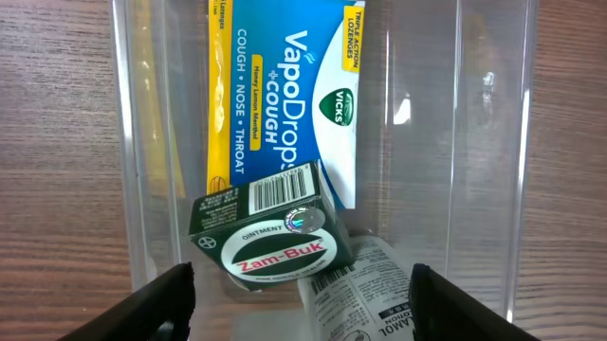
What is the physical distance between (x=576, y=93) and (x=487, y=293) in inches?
6.24

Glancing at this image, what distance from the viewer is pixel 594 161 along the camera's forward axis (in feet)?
0.744

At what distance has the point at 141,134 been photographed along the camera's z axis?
181 mm

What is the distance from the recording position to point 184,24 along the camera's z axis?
17.8cm

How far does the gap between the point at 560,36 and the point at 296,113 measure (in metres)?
0.204

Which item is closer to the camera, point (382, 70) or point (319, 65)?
point (319, 65)

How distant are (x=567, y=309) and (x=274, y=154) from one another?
0.859ft

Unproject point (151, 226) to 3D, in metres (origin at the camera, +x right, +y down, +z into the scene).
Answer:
(-0.094, 0.034, 0.187)

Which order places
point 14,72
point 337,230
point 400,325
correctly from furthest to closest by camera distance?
1. point 14,72
2. point 337,230
3. point 400,325

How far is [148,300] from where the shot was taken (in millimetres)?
70

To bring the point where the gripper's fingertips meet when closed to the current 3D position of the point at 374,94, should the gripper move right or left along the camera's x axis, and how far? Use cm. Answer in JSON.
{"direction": "right", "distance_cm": 4.6}

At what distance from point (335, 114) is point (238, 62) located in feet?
0.174

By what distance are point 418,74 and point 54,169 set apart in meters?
0.230

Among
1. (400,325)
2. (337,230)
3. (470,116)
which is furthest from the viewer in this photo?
(470,116)

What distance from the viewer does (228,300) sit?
0.198 metres

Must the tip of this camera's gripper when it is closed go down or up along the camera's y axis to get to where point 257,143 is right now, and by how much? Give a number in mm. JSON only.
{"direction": "up", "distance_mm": 47}

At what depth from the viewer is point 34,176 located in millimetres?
175

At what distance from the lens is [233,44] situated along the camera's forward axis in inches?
5.78

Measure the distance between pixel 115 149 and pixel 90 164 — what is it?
1.7cm

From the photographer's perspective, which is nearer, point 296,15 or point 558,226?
point 296,15

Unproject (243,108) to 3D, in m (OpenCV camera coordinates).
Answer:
(-0.030, -0.030, 0.149)

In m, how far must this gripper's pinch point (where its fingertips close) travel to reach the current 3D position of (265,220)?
0.038

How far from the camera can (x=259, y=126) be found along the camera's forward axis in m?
0.149

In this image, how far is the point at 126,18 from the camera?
0.174 metres

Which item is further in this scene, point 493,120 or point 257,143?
point 493,120

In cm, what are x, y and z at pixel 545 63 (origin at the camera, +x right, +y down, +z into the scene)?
(16.9, -7.5, 21.4)

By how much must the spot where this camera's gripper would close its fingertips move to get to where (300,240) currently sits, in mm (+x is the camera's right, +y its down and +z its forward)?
(-1, -4, 38)
